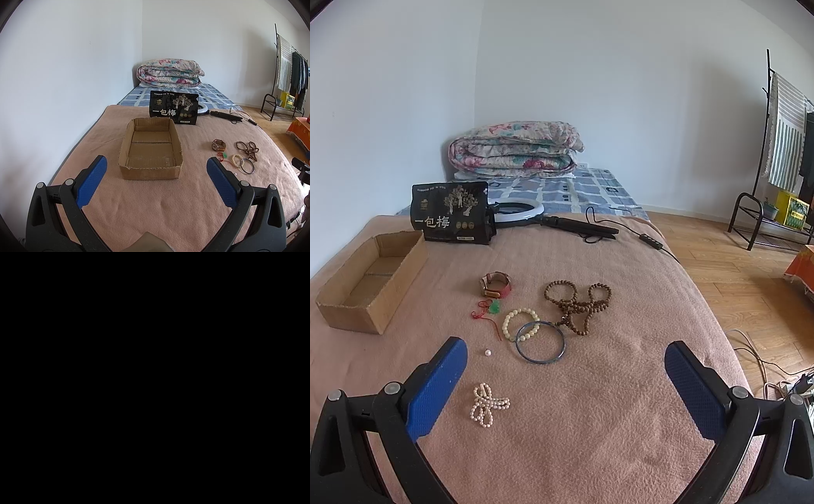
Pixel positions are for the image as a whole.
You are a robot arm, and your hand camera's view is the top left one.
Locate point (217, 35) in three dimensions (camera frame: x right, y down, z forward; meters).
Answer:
(0.936, -1.332, 1.230)

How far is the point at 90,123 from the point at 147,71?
0.882 meters

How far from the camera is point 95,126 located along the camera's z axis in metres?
0.555

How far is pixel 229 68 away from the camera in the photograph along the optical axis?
4.812ft

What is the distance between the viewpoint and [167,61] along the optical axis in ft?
3.739

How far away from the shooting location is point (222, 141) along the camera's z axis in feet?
1.395

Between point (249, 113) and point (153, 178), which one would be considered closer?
point (153, 178)

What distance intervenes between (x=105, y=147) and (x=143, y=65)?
101.5cm

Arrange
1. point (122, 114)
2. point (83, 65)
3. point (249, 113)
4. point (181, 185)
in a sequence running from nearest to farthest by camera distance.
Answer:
point (181, 185) < point (83, 65) < point (122, 114) < point (249, 113)

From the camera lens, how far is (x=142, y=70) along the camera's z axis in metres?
1.171

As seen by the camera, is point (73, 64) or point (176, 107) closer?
point (73, 64)

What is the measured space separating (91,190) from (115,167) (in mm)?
295

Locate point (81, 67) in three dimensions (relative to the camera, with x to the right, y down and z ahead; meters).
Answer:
(-0.334, -0.260, 0.419)

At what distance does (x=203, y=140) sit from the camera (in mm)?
465

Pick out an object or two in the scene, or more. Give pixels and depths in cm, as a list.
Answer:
- folded quilt (169,72): 119.9 cm
- black pouch (174,109): 56.6 cm
- empty cardboard box (151,149): 41.7 cm

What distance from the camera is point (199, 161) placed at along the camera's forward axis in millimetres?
367

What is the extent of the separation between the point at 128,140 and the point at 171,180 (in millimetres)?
204

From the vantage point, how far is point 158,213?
232 millimetres
